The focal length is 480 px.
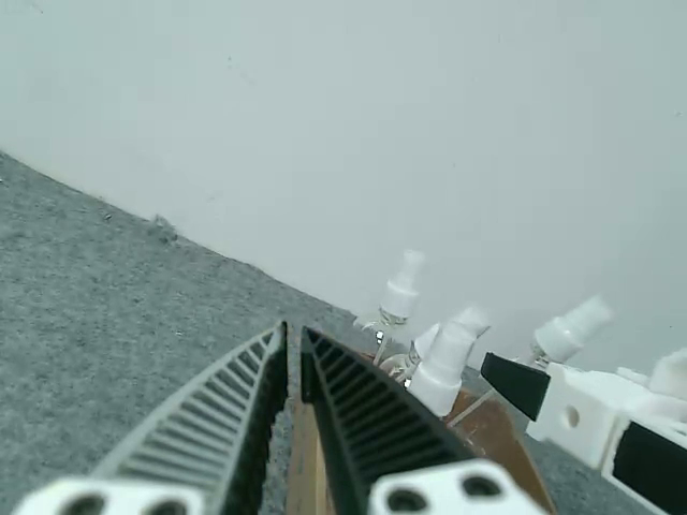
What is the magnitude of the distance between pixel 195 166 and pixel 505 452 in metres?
0.39

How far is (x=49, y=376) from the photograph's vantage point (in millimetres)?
263

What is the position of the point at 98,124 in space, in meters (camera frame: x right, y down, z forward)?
(-0.251, -0.140, 0.505)

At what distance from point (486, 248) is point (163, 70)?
358mm

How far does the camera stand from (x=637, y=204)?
0.44 metres

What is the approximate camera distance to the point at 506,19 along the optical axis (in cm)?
39.9

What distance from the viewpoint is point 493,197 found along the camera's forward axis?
0.46 m

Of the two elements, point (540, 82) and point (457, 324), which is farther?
point (540, 82)

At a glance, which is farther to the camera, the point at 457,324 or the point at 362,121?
the point at 362,121

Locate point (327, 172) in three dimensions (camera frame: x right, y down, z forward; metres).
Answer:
(-0.012, -0.087, 0.477)

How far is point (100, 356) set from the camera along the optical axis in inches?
11.21

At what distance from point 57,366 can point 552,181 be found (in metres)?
0.41

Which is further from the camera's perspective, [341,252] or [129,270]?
[341,252]

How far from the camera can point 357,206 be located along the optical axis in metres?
0.49

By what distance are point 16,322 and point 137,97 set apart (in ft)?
0.93

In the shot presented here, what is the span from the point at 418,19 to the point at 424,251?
211 millimetres

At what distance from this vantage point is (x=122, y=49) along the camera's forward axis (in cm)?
46.8

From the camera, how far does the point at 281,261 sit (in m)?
0.52

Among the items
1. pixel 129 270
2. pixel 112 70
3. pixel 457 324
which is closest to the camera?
pixel 457 324

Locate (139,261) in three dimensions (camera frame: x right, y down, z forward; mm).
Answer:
(-152, 1, 366)

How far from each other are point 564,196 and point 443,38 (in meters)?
0.18

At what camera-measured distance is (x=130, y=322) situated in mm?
314

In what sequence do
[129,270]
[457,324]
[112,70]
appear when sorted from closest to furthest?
[457,324]
[129,270]
[112,70]
